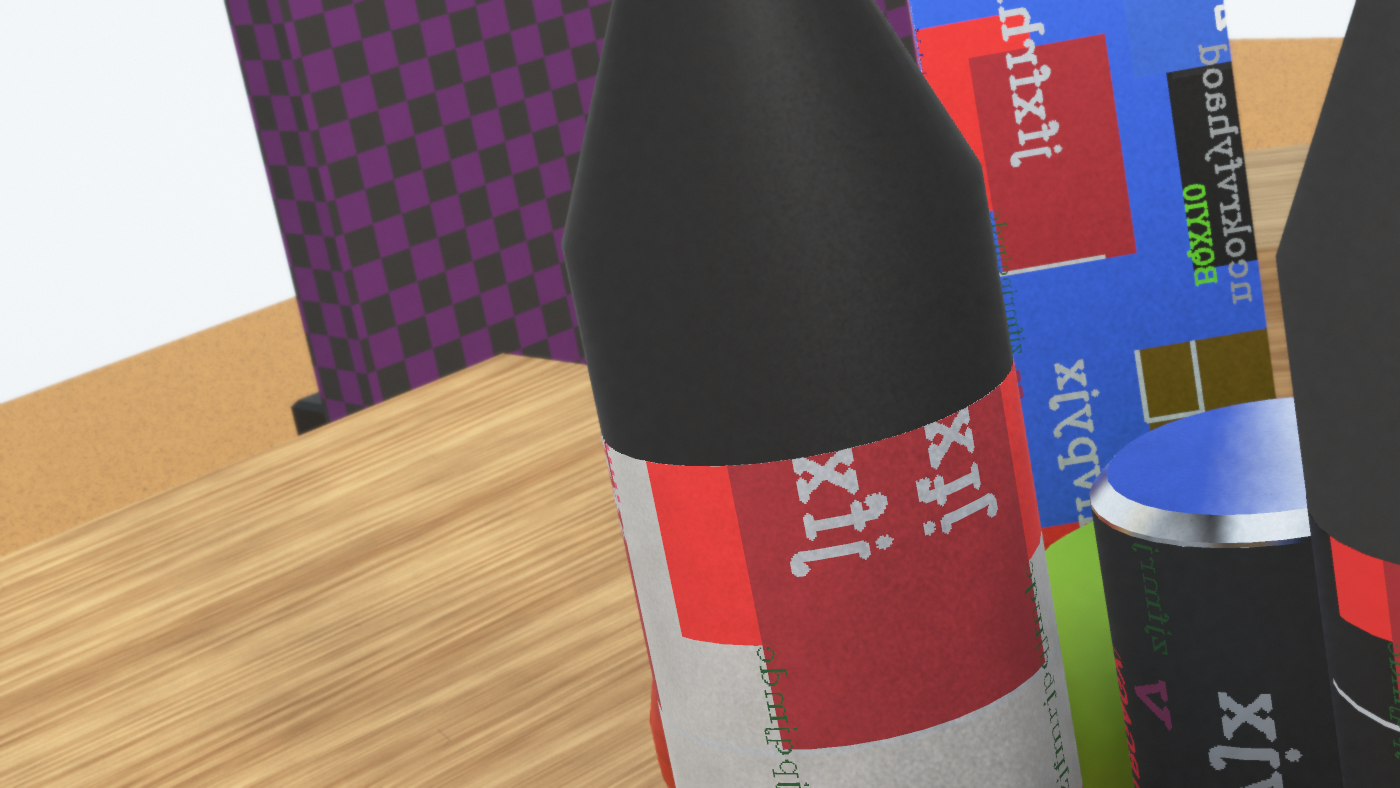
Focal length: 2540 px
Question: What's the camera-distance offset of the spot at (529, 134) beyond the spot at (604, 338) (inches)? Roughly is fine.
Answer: 45

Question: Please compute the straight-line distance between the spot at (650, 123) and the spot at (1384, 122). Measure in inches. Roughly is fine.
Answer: 5

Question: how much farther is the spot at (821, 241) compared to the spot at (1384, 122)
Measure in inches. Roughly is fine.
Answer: 4

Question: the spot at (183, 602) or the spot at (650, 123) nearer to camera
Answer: spot at (650, 123)

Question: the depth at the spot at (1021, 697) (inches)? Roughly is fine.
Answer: 18

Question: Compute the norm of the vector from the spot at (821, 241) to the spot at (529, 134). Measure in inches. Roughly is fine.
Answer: 47

